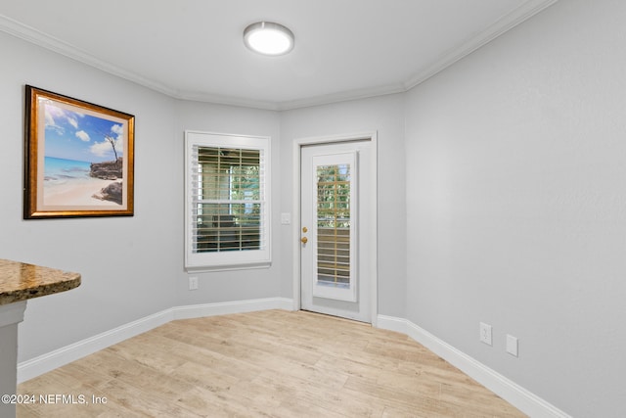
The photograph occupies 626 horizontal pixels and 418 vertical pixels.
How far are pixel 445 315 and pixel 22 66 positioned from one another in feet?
12.2

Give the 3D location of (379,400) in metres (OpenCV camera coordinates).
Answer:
(0.42, 1.23, 1.92)

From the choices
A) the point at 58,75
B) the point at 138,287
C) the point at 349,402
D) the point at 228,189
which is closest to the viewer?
the point at 349,402

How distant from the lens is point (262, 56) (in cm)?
246

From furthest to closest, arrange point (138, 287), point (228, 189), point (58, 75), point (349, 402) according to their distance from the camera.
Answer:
point (228, 189) > point (138, 287) > point (58, 75) > point (349, 402)

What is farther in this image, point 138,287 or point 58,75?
point 138,287

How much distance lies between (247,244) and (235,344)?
3.82ft

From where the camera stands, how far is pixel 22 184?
2.11m

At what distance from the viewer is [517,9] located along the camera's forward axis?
183cm

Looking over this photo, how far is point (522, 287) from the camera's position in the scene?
1866mm

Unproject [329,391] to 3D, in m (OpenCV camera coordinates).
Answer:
(0.11, 1.23, 2.02)

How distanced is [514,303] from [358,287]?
63.1 inches

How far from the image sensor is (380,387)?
81.3 inches

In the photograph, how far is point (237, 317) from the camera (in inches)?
132

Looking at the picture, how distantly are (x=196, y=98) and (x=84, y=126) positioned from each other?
1.16 metres

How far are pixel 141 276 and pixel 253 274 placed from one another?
1178mm

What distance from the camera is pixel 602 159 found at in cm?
148

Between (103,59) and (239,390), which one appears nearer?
(239,390)

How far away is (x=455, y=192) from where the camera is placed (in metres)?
2.41

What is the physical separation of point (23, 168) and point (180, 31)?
1.48 meters

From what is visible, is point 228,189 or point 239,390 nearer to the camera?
point 239,390

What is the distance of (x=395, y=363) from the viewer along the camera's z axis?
2383 mm

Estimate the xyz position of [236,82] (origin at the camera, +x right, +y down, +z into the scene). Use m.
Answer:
(-0.77, -1.26, 2.99)
